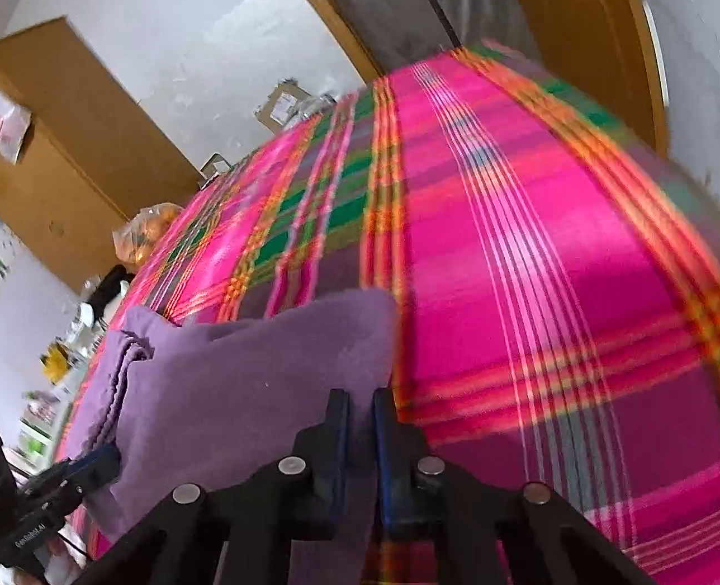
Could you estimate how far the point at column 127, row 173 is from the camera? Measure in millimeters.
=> 1158
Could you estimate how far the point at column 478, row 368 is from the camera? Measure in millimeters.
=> 123
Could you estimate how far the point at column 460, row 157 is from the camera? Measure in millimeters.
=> 226
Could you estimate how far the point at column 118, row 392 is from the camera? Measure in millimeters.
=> 240
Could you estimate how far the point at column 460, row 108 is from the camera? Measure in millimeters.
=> 288
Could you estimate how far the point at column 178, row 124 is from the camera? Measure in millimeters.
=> 1381
